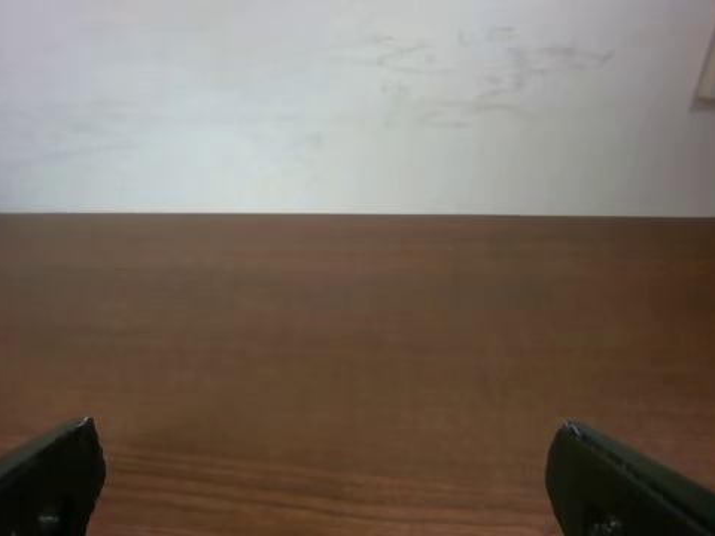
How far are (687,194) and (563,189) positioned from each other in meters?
0.145

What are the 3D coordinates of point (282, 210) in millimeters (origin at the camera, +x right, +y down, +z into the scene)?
(-100, -76, 635)

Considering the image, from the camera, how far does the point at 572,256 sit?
52.5cm

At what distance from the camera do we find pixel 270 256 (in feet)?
1.737

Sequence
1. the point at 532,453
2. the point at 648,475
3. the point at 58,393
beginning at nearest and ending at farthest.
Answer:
the point at 648,475 → the point at 532,453 → the point at 58,393

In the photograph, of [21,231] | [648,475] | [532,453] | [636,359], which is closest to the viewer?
[648,475]

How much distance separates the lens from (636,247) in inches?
21.28

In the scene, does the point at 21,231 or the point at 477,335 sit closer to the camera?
the point at 477,335

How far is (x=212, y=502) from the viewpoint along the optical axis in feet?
0.886

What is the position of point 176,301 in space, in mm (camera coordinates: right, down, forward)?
(-173, 32, 452)

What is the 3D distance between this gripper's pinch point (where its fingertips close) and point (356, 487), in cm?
20.8

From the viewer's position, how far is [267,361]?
0.378 metres

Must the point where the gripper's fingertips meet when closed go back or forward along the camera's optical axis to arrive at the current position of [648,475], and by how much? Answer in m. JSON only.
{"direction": "back", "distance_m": 0.022}

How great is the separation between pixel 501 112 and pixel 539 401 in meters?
0.356

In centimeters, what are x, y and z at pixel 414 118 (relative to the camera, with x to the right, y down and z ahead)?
(6.7, -17.7, 57.4)

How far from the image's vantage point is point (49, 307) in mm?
442

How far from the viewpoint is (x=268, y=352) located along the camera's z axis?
387 mm

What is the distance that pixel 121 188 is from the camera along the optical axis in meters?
0.627

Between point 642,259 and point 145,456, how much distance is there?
498 millimetres

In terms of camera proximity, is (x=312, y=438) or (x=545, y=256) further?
(x=545, y=256)

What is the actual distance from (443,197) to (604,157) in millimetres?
191

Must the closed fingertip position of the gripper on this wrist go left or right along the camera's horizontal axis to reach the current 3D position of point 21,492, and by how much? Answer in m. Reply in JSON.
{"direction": "left", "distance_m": 0.042}

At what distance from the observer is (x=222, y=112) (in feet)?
1.891

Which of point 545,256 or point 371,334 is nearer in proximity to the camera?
point 371,334

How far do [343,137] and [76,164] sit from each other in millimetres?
356

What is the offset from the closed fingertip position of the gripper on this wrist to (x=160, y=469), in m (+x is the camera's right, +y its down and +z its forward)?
(-0.115, 0.089, 0.194)

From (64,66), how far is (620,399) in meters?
0.664
